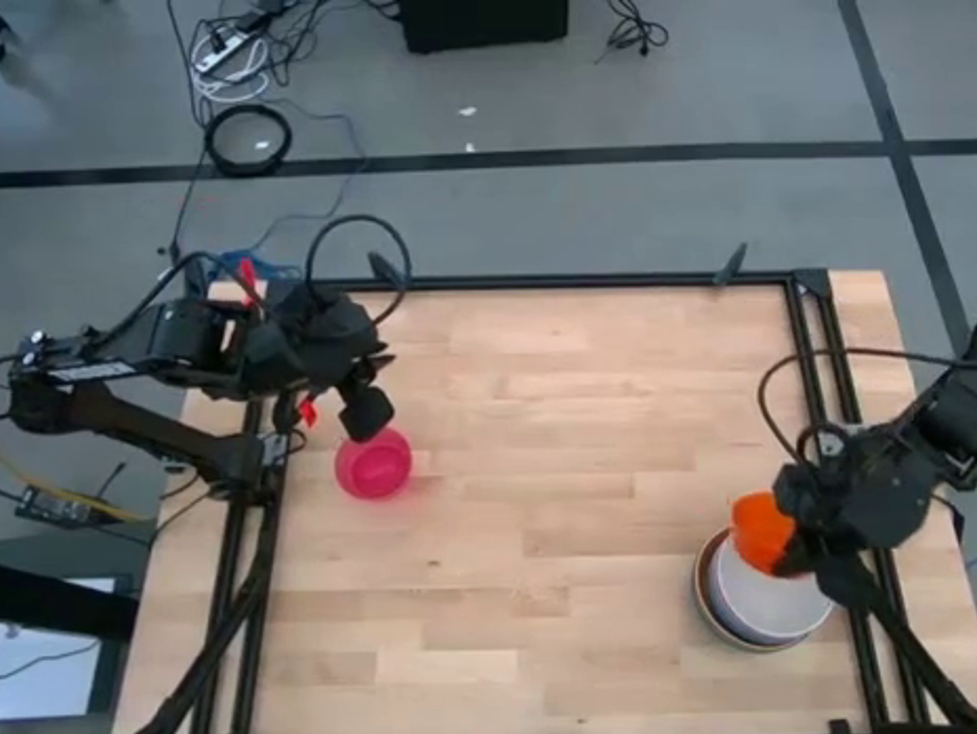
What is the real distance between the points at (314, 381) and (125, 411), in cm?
27.4
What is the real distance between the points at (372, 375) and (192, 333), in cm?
19.4
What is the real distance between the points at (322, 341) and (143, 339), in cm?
15.4
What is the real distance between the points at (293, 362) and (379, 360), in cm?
18.9
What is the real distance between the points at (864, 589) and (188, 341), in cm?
64.8
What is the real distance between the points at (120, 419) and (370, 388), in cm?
32.0
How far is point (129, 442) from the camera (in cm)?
80.2
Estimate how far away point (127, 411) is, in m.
0.785
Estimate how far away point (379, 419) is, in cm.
69.8
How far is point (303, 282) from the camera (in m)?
0.735
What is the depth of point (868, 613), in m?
0.627
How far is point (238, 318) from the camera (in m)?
0.610
